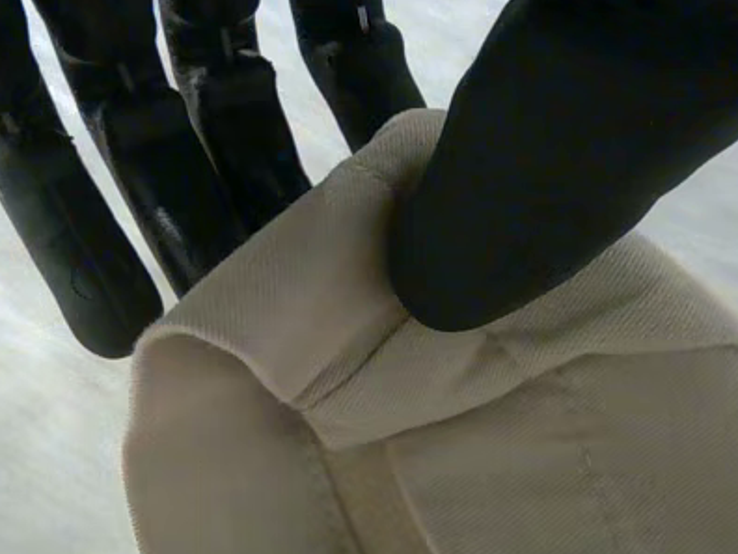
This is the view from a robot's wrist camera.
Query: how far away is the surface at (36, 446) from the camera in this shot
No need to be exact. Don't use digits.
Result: Fifty-four centimetres
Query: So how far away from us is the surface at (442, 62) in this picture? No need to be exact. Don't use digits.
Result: Eighty-three centimetres
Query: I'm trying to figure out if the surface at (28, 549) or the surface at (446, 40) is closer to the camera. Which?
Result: The surface at (28, 549)
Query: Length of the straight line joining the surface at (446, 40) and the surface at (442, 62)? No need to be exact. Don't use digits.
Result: Four centimetres
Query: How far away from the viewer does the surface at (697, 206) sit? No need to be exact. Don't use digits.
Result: Seventy-four centimetres
